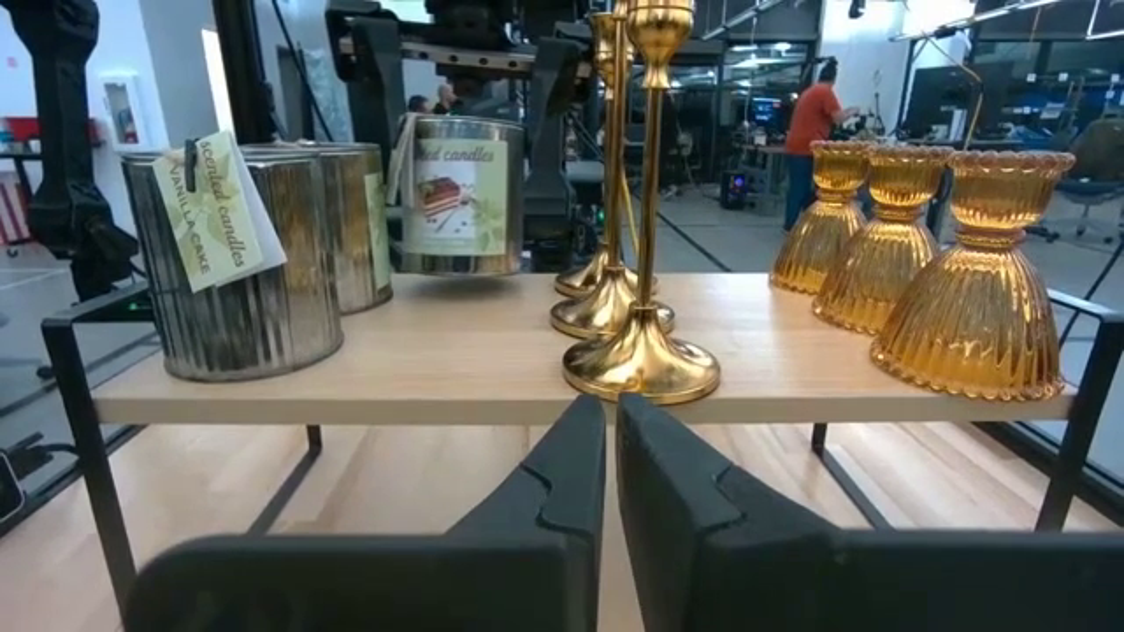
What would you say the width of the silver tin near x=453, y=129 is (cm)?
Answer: Roughly 6.3 cm.
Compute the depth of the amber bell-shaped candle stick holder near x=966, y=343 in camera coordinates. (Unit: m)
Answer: Looks like 0.234 m.
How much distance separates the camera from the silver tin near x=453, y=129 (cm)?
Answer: Roughly 31.4 cm from the viewpoint.
